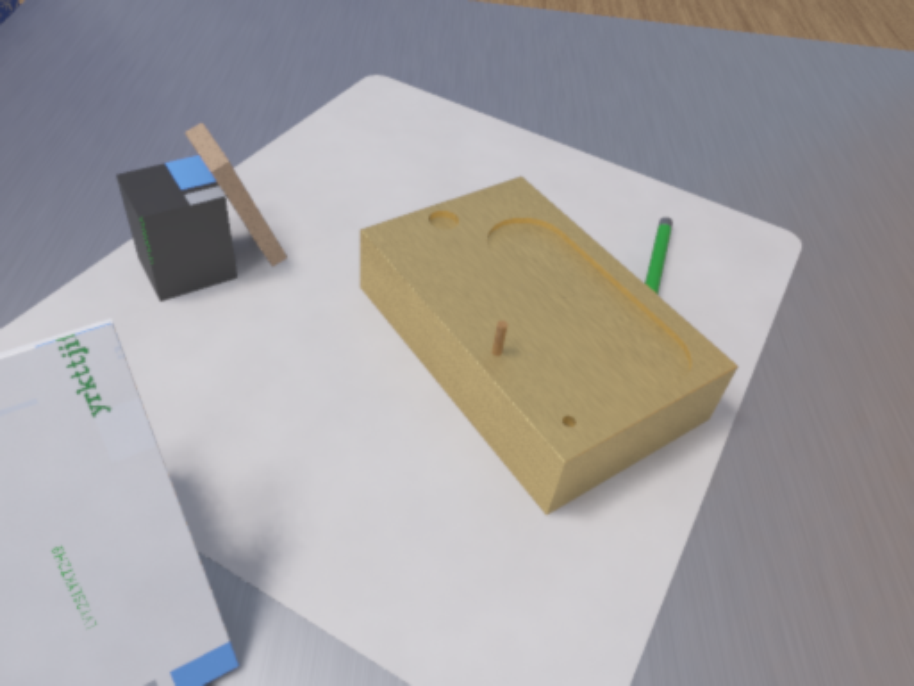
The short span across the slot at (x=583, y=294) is 5.0 cm.
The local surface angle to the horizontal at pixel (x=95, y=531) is 61 deg.
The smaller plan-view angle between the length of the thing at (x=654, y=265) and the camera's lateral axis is 72 deg.
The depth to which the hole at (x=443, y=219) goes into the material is 0.5 cm.
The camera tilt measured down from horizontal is 47 deg.
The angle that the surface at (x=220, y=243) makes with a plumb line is 0 deg.
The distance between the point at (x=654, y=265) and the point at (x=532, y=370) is 16.6 cm.
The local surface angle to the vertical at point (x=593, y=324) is 90 deg.
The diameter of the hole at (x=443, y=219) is 1.8 cm.
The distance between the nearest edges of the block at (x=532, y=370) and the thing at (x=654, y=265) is 2.4 cm.
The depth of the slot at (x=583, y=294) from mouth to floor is 0.4 cm.
